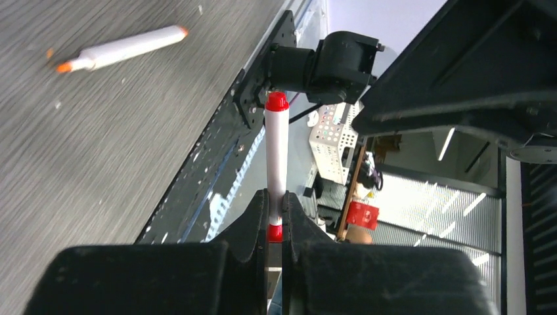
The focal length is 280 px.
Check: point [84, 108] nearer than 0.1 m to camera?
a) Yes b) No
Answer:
b) No
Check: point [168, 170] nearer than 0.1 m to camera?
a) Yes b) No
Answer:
b) No
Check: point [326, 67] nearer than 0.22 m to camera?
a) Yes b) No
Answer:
b) No
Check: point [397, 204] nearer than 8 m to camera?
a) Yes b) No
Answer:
a) Yes
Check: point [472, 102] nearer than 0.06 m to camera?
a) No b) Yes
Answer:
a) No
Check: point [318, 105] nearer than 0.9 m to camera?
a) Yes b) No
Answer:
a) Yes
